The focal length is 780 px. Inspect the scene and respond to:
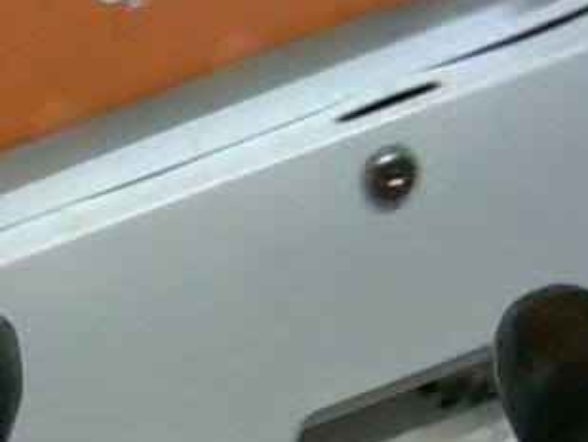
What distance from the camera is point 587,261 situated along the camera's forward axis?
0.318 m

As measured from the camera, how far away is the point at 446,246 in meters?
0.293

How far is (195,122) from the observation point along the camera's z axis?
263 millimetres

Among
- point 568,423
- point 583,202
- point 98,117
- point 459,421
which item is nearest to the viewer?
point 568,423

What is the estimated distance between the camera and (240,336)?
0.284 meters

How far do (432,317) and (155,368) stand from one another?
0.110m

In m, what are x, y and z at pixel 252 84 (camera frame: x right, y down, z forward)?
(-0.015, -0.044, 0.263)

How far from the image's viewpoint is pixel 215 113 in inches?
10.39

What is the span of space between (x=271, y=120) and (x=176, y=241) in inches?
2.04

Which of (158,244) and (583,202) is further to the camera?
(583,202)

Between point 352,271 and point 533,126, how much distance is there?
7.9cm

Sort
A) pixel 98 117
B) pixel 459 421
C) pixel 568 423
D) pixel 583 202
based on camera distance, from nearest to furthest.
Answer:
pixel 568 423 → pixel 98 117 → pixel 583 202 → pixel 459 421

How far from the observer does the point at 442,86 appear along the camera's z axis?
0.271 meters

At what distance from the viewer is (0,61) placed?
0.741ft

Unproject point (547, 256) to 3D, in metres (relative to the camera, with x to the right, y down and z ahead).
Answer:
(0.097, 0.015, 0.310)

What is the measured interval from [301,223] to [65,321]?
0.088m

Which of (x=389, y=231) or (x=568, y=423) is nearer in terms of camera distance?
(x=568, y=423)

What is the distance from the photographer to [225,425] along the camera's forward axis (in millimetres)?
303

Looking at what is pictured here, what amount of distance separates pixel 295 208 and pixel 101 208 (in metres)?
0.065

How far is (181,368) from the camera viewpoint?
11.14 inches

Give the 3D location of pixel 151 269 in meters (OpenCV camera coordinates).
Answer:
(-0.049, 0.017, 0.260)

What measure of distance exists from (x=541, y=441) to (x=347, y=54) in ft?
0.648
